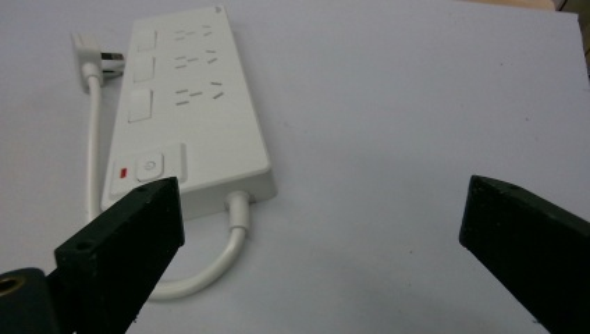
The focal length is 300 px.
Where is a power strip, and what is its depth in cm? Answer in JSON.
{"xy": [187, 135], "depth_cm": 17.1}
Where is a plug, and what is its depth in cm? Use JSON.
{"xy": [89, 57], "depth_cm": 23.0}
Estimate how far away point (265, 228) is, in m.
0.158
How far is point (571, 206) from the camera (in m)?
0.155
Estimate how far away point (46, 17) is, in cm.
35.0
